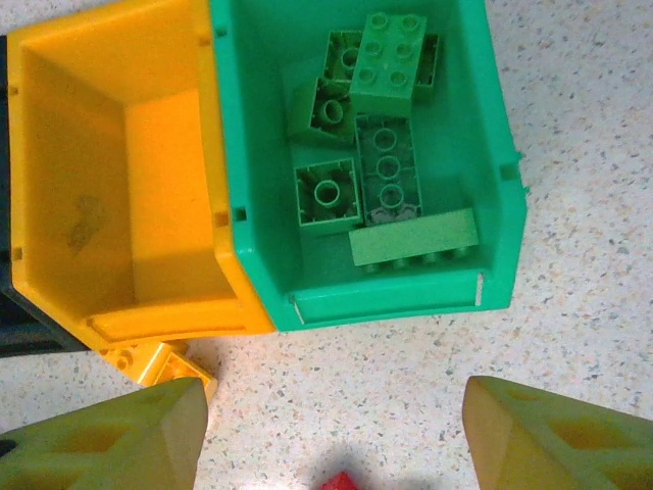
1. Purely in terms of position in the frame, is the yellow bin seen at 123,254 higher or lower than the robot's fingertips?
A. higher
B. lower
A
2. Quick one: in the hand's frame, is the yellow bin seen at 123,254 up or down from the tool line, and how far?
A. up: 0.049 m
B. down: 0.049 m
B
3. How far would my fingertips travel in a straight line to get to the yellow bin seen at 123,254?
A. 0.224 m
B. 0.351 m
A
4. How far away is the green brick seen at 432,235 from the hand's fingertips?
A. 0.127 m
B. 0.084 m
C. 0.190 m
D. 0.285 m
A
